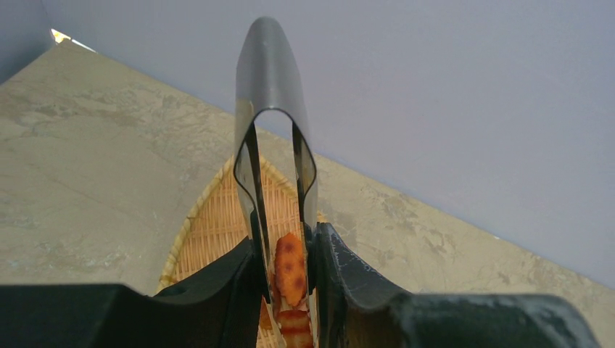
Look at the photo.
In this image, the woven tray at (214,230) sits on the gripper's left.
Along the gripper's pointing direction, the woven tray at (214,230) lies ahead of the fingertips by 3.7 in.
